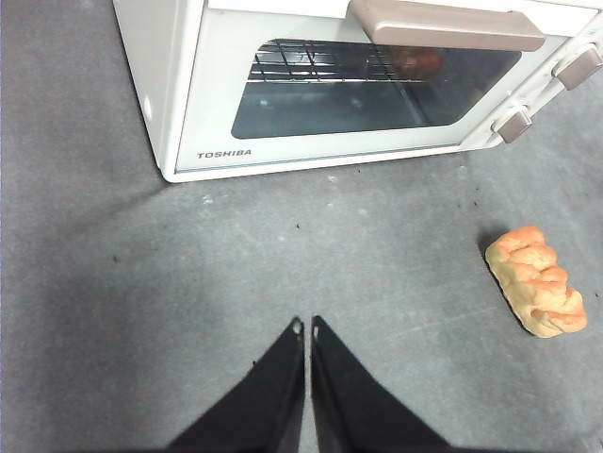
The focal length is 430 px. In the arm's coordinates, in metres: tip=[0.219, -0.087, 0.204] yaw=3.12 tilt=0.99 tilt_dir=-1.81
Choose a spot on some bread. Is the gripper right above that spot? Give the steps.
Bread: at (549, 309)
Where the gripper would land: (218, 422)
Gap right in the image ~ 0.276 m
Gap up in the image ~ 0.102 m
Image right, in the arm's axes = (cos(yaw), sin(yaw)) = (cos(3.12), sin(3.12)) = (-1.000, 0.022)
Image up, in the arm's axes = (-sin(yaw), cos(yaw)) = (-0.022, -1.000)
Move = gap right * image right + gap up * image up = 0.276 * (-1.000, 0.022) + 0.102 * (-0.022, -1.000) = (-0.278, -0.096) m
New position = tip + move = (0.219, -0.087) + (-0.278, -0.096) = (-0.059, -0.183) m
Length of the move = sqrt((-0.278)**2 + (-0.096)**2) = 0.294 m
Lined up (within 0.02 m)? 0.294 >= 0.02, so no
